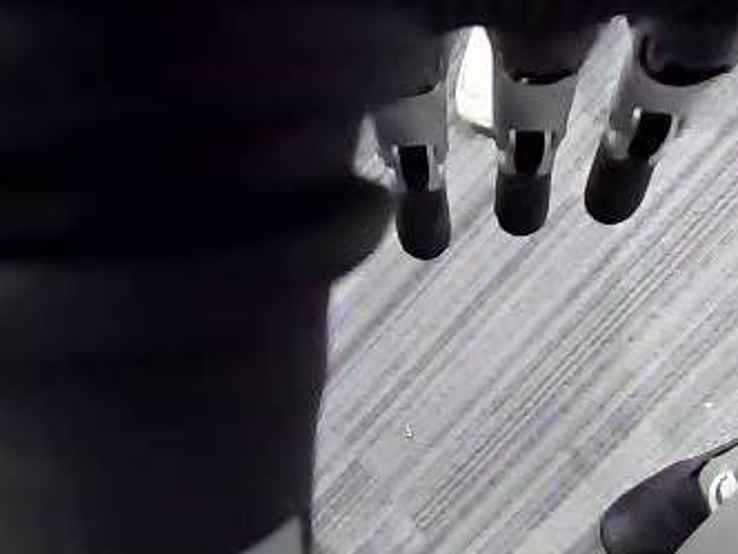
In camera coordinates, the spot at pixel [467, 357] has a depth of 65.5 centimetres.
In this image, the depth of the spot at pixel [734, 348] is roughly 54.9 centimetres.
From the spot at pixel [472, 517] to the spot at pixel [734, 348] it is 27.9 centimetres.
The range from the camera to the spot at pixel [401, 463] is 65.2 centimetres.
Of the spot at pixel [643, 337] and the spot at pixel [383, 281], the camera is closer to the spot at pixel [643, 337].
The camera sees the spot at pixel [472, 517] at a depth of 60.3 centimetres.
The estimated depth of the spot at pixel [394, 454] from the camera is 65.8 centimetres.
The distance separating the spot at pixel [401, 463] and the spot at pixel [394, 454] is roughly 1.2 centimetres.
